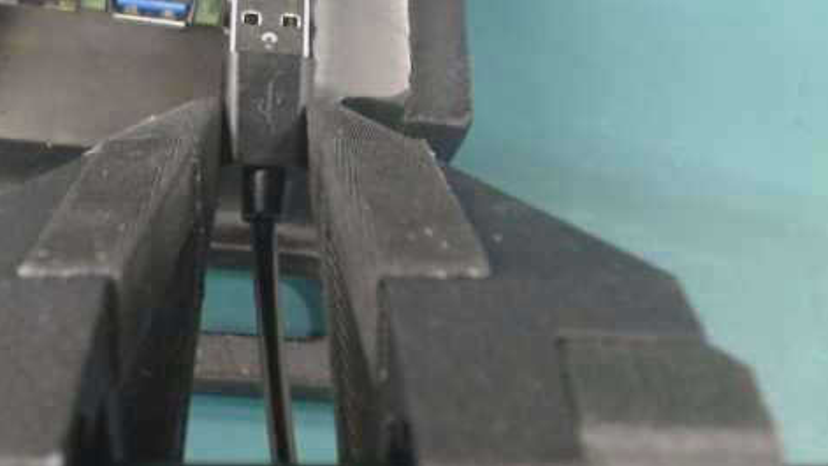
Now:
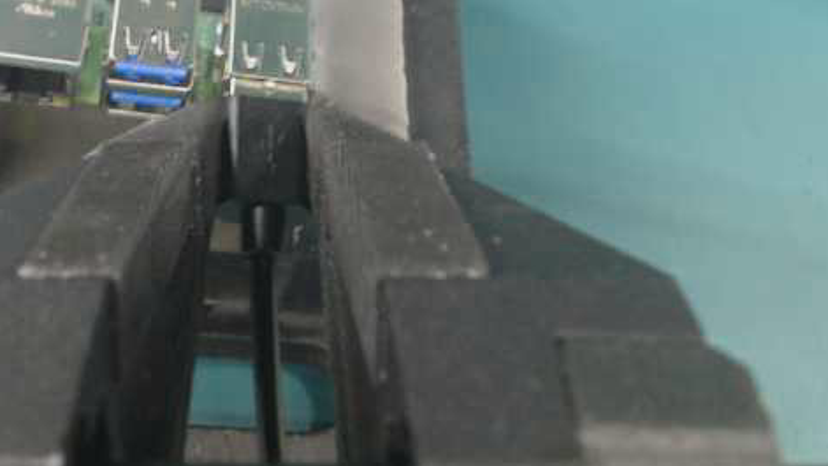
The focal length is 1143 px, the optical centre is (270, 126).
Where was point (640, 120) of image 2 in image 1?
[637, 47]
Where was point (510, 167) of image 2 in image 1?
[508, 91]
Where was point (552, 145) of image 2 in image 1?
[550, 69]
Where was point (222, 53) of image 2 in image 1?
out of view
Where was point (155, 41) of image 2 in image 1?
out of view
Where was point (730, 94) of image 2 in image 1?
[726, 23]
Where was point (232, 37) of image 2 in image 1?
out of view
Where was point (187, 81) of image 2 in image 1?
out of view
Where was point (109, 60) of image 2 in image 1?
out of view
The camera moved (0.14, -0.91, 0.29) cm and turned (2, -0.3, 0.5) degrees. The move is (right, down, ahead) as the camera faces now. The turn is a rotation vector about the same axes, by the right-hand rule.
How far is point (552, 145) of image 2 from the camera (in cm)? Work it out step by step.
Same point in image 1: (550, 69)
Lens distortion: small
With the camera's turn undone = (550, 69) rotated by (-2, 0.3, -0.5) degrees = (556, 106)
Disparity in y = 106 − 145 = -39 px
Pixels from centre = 106 − 126 = -20 px
Depth = (focal length × move down − pixels from centre × move ahead) / disparity = (1143 × (-0.91) − (-20) × 0.29) / (-39) = (-1040.13 − (-5.8)) / (-39) = -1034.33 / (-39) = 26.5 cm
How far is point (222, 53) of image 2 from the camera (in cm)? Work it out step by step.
Same point in image 1: out of view, so can't triangulate
Estimated depth ≈ 19.0 cm
